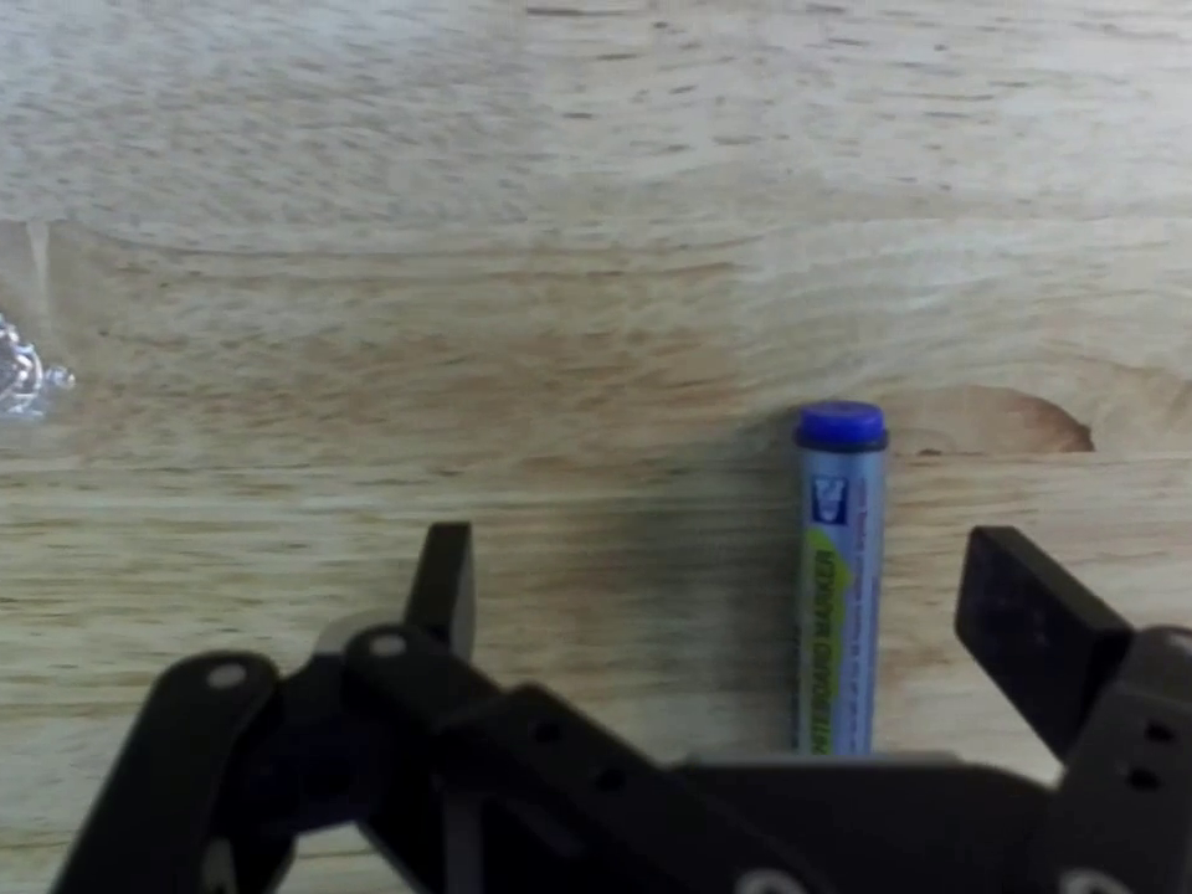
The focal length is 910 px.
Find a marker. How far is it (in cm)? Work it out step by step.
Location: (843, 596)
Edges: (801, 577), (880, 577)
Span in the image = 880 - 801 = 79 px
Actual span ≈ 1.6 cm
Depth = focal length * actual span / span in the image = 910 * 1.6 / 79 = 18.4 cm
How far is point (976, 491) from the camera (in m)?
0.207
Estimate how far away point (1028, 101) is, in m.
0.185
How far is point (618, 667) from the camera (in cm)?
21.4
